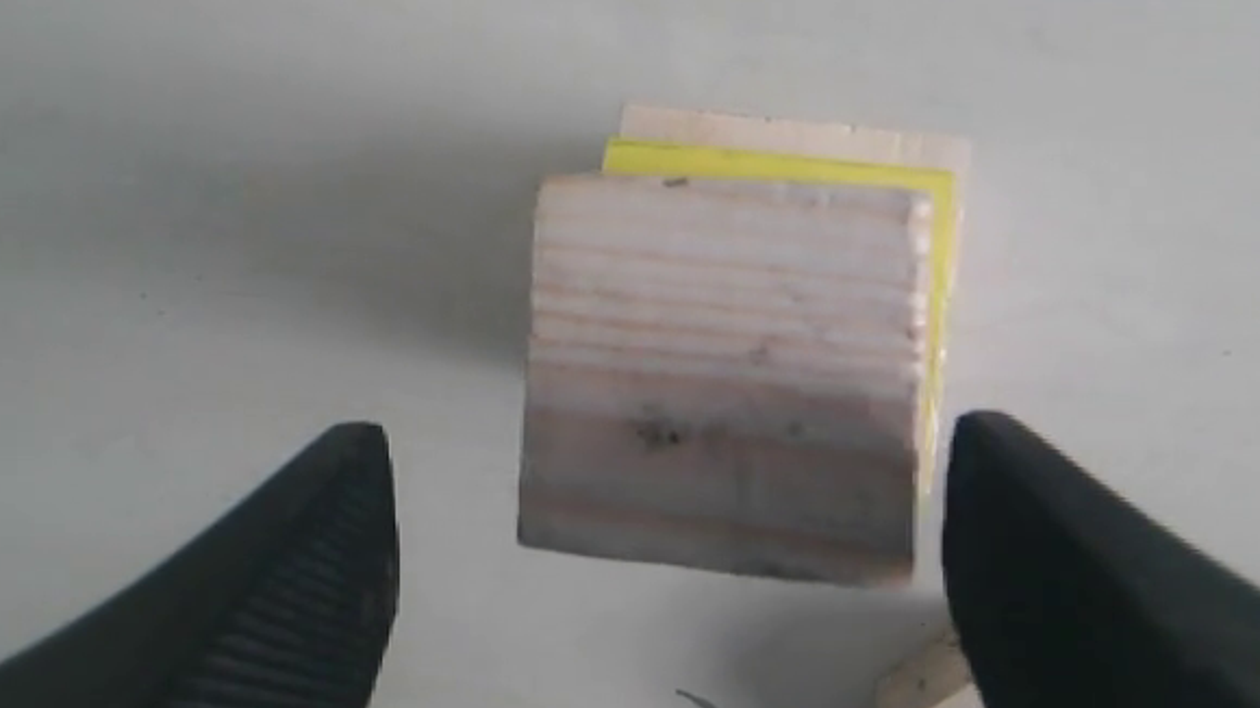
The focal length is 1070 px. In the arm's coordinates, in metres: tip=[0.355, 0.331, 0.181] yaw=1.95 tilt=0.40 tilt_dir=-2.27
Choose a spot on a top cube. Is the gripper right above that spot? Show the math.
Top cube: at (724, 374)
Spot straight below the gripper: (687, 469)
Offset right in the image ≈ 0.004 m
Offset up in the image ≈ 0.012 m
Image right, in the arm's axes = (cos(yaw), sin(yaw)) = (cos(1.95), sin(1.95)) = (-0.370, 0.929)
Image up, in the arm's axes = (-sin(yaw), cos(yaw)) = (-0.929, -0.370)
Move = offset right × image right + offset up × image up = 0.004 × (-0.370, 0.929) + 0.012 × (-0.929, -0.370) = (-0.013, -0.001) m
Goal = tip + move = (0.355, 0.331) + (-0.013, -0.001) = (0.342, 0.330) m
Distance to move = √((-0.013)² + (-0.001)²) = 0.013 m
Lined up (within 0.02 m)? 0.013 < 0.02, so yes
